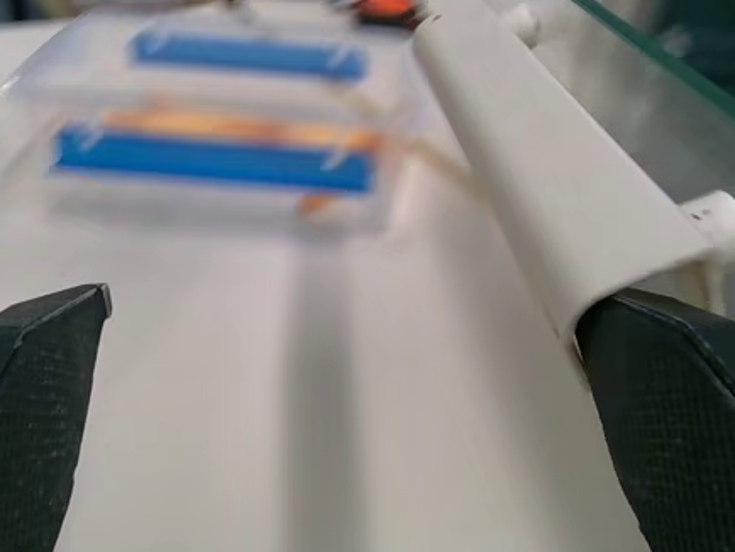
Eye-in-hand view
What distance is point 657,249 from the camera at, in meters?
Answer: 0.098 meters.
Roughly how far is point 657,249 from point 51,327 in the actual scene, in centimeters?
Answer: 8.3 centimeters.
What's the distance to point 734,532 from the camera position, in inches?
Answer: 2.7 inches.
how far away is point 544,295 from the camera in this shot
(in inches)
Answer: 4.1 inches.
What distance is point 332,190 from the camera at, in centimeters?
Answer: 31.4 centimeters.
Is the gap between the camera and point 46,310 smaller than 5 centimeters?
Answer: No.
